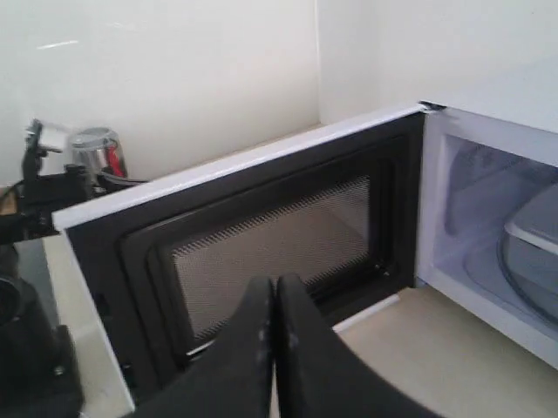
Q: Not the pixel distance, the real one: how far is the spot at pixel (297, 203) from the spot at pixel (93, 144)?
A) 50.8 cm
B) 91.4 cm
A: A) 50.8 cm
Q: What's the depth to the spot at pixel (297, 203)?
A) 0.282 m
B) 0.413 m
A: B) 0.413 m
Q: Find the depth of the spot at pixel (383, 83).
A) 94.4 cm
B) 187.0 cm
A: A) 94.4 cm
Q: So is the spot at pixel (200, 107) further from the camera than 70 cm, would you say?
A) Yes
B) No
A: A) Yes
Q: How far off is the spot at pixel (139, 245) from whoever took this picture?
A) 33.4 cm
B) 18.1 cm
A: A) 33.4 cm
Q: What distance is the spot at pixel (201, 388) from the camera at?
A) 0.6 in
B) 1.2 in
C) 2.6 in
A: C) 2.6 in
